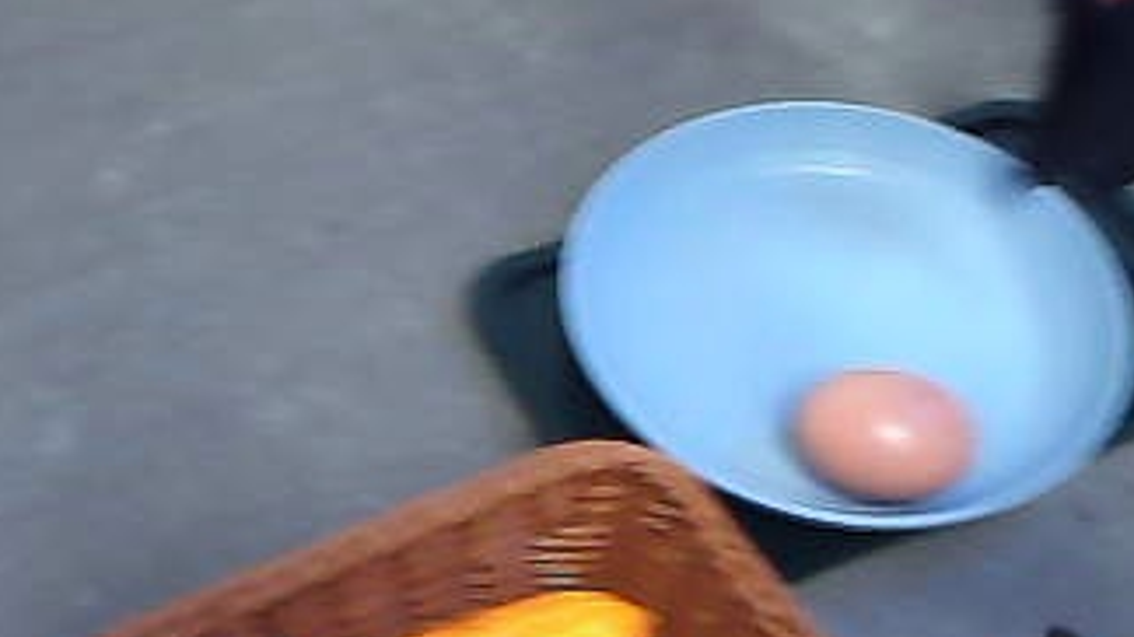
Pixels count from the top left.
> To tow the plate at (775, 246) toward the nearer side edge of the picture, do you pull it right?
yes
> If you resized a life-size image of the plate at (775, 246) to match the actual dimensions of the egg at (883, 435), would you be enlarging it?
no
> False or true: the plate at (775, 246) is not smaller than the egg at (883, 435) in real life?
true
